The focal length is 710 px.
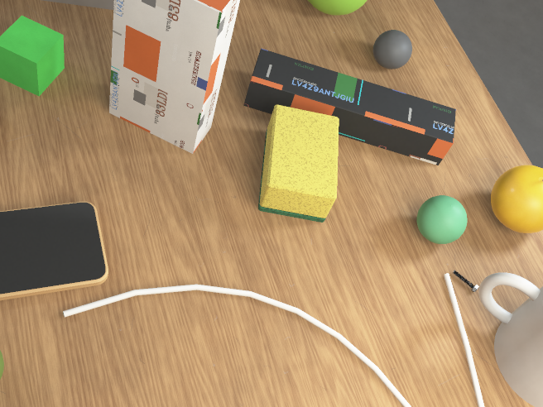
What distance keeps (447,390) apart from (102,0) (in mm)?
483

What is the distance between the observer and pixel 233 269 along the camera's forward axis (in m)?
0.577

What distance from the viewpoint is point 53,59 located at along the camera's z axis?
626 mm

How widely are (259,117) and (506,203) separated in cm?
23.7

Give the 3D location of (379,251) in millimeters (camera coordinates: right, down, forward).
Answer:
(94, 41, 619)

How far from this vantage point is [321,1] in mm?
742

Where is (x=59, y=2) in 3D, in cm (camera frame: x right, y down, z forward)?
(-21.0, -19.8, 70.1)

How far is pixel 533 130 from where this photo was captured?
1.822 meters

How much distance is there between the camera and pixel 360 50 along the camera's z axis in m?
0.758

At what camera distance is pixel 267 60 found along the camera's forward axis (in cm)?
66.7

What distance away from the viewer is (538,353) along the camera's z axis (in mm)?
533

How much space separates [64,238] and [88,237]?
0.062ft

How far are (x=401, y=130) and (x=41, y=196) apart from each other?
0.325 meters

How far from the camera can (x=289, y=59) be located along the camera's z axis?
0.675m
